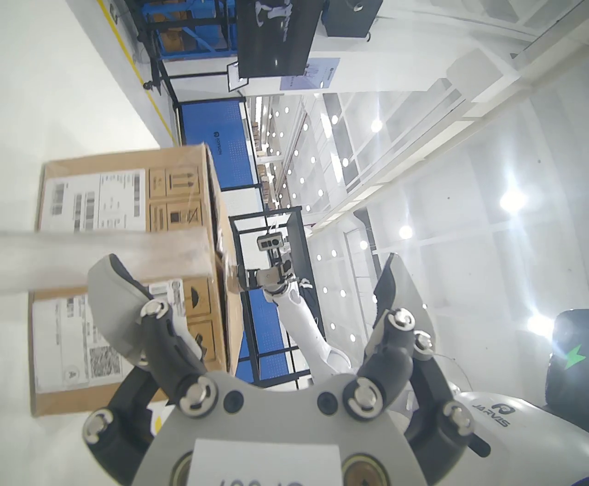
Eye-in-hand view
Between the small labels at [98, 200] and the surface at [190, 84], the more distant from the lens is the surface at [190, 84].
Of the two, the surface at [213, 107] and the surface at [419, 192], the one nearest the camera is the surface at [213, 107].
The distance between the lens and the surface at [412, 198] is 5.02 m.
The distance separating the small labels at [98, 200] and the surface at [337, 56] is roughly 3.94 m.
Checking the surface at [337, 56] against the surface at [504, 414], the one with less depth is the surface at [504, 414].
In camera coordinates, the surface at [263, 263] has a depth of 3.17 m.
